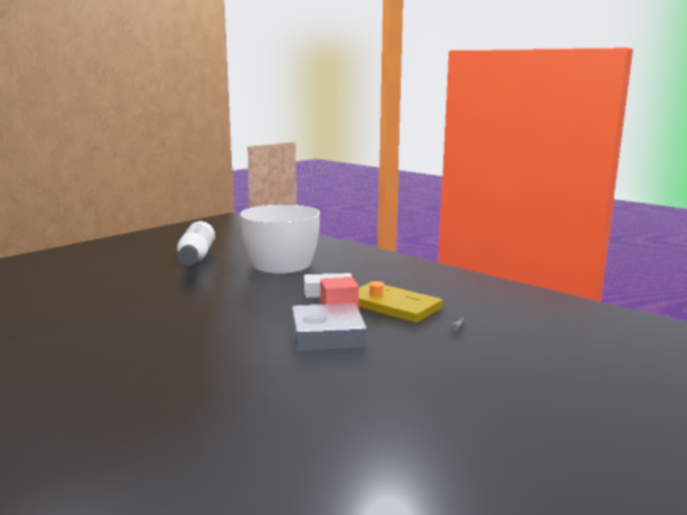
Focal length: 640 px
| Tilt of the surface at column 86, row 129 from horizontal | 90 deg |
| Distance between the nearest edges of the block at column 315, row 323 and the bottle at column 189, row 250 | 264 mm |
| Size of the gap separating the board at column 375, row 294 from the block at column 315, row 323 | 42 mm |
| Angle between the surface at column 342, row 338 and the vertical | 0 deg |
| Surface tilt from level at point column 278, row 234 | 86 deg |
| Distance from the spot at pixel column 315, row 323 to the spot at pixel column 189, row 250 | 323 mm |
